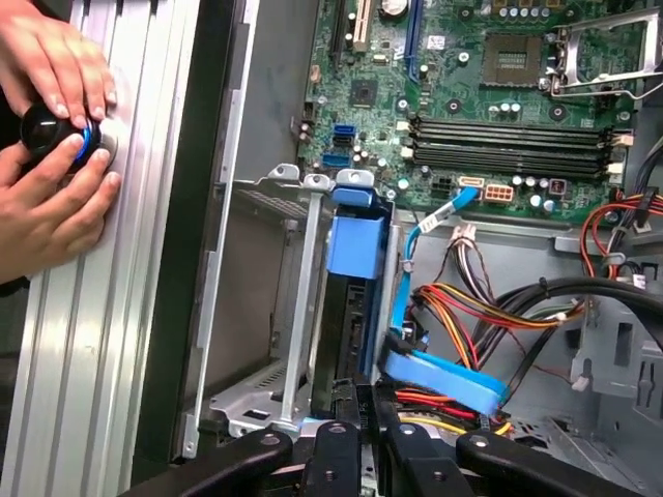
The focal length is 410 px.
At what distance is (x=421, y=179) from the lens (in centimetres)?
32.5

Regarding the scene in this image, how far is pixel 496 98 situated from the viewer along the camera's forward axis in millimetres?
316

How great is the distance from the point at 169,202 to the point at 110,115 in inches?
11.37

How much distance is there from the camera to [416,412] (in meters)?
0.17

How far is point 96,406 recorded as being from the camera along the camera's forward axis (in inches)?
15.45

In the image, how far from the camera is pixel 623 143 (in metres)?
0.28

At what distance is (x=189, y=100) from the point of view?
0.19 meters

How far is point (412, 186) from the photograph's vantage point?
0.33m

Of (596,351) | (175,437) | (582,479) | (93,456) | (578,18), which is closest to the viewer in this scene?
(582,479)

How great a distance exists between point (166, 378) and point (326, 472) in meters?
0.12

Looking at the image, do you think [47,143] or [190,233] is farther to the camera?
[47,143]

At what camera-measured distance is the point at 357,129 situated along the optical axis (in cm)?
33.7

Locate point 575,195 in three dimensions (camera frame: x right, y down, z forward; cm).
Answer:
(18.1, -4.3, 30.1)

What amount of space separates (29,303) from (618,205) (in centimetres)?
52.8

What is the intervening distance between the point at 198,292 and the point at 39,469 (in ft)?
1.20

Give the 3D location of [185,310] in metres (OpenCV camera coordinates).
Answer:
(-0.066, 0.026, 0.186)

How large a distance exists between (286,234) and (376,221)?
180 millimetres

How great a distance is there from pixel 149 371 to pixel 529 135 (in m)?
0.30

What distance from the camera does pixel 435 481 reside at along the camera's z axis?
3.23 inches

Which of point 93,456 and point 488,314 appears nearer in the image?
point 488,314

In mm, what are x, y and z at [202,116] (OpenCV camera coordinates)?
(-60, -64, 189)

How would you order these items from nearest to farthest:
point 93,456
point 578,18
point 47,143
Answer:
point 578,18
point 47,143
point 93,456

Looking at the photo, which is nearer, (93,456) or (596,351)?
(596,351)
